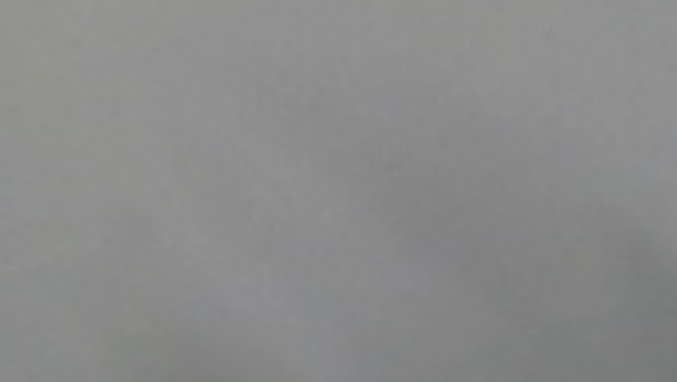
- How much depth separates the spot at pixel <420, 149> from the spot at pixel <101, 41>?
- 0.033 metres
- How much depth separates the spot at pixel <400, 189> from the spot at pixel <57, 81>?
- 0.031 metres
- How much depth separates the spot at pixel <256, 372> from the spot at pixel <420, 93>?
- 0.035 metres
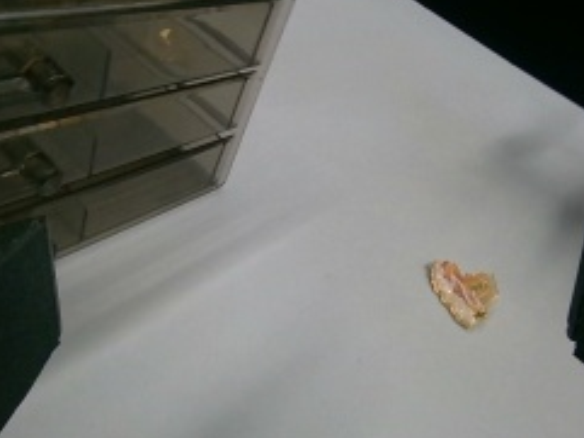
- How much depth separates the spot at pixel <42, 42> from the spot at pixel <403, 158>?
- 0.225 metres
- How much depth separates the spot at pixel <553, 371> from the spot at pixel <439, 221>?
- 0.056 metres
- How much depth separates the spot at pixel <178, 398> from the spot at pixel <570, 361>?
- 0.093 metres
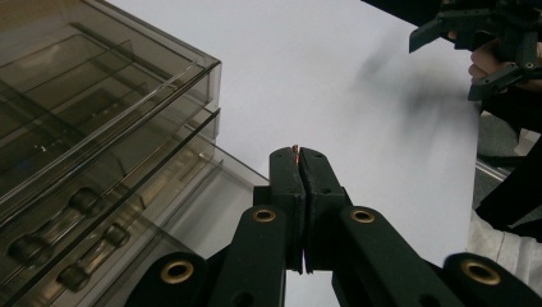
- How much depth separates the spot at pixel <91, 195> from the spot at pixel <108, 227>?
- 0.027 metres
